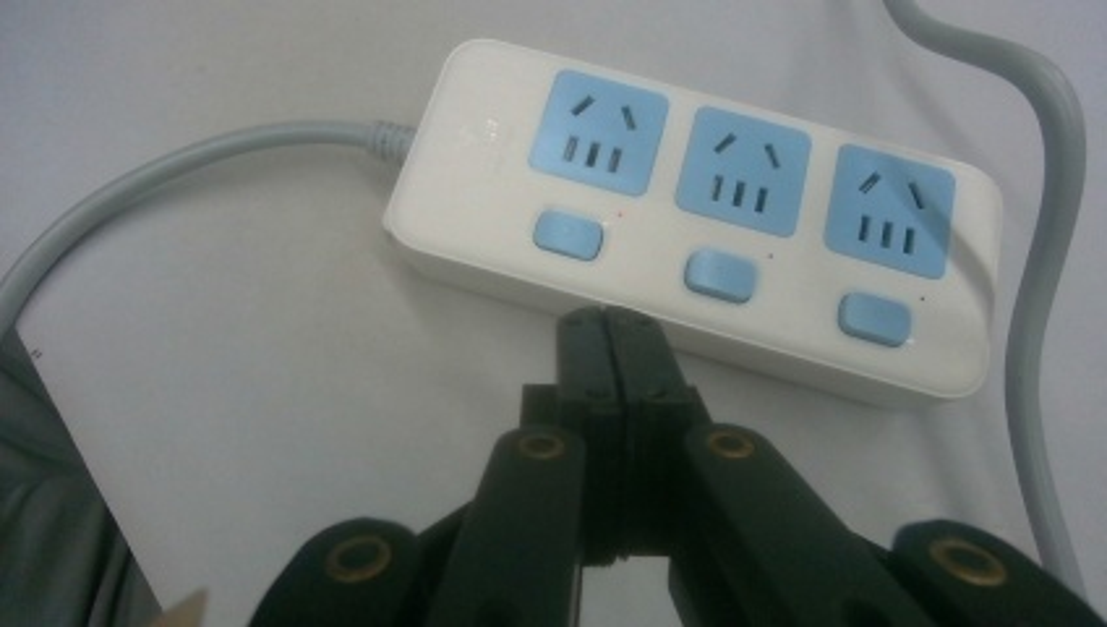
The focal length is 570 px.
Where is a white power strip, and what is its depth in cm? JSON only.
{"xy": [609, 189], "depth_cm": 15.7}
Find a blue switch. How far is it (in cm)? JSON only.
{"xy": [873, 317], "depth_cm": 14.8}
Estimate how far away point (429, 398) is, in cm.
17.1
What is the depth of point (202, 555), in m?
0.160
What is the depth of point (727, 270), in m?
0.150
